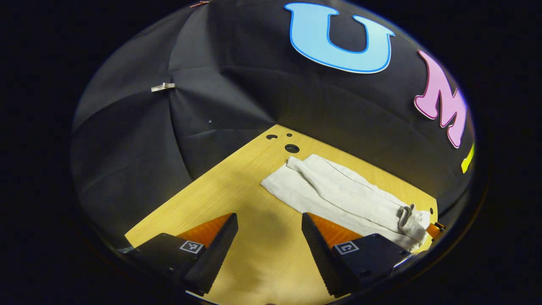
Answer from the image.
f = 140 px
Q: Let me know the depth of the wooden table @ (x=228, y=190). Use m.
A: 0.317 meters
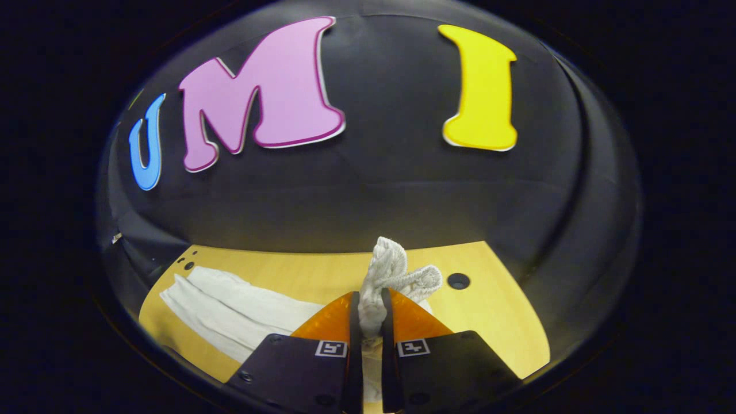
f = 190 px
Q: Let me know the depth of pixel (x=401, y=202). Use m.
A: 0.356 meters
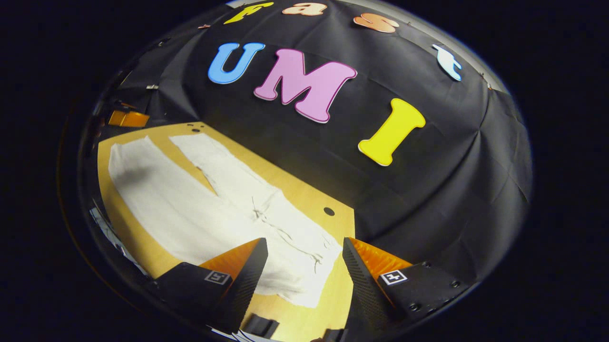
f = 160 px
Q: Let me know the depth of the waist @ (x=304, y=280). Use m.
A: 0.286 meters
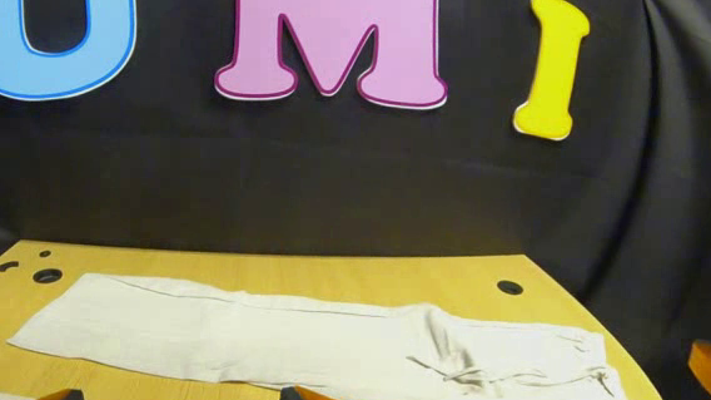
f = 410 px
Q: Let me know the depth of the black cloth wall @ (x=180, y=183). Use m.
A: 0.597 meters
